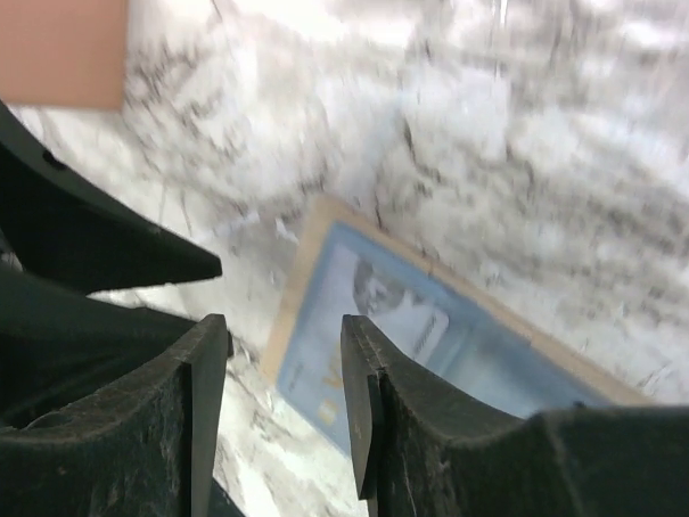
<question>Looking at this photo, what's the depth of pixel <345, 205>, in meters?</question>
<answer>0.21m</answer>
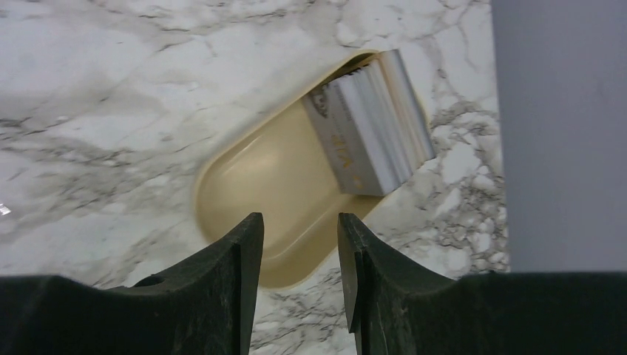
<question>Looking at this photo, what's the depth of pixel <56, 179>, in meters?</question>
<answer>0.19m</answer>
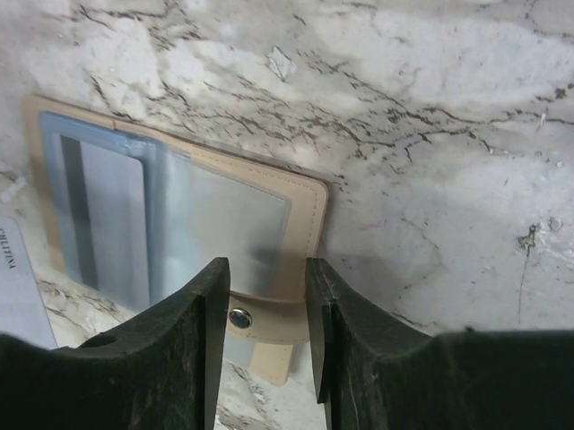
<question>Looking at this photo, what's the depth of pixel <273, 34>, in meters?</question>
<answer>0.13m</answer>
